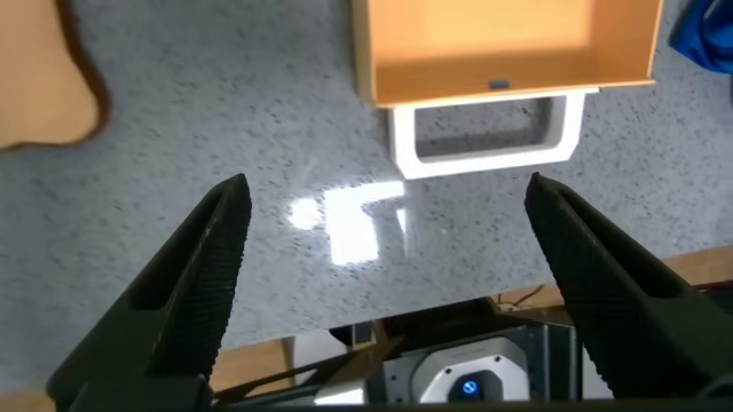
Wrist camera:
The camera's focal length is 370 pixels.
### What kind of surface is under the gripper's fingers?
A shiny, speckled grey tabletop

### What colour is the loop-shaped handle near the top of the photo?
The handle is white.

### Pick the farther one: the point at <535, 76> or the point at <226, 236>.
The point at <535, 76> is farther.

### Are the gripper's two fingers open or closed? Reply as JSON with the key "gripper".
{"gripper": "open"}

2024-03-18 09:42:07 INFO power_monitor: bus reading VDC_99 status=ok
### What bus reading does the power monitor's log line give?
The bus reading is given as VDC_99.

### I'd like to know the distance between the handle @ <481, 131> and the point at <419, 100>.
Roughly 9.5 cm in a straight line.

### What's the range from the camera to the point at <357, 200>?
It's roughly 30.5 cm from the lens.

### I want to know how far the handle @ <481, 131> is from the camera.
Its depth is about 30.5 cm.

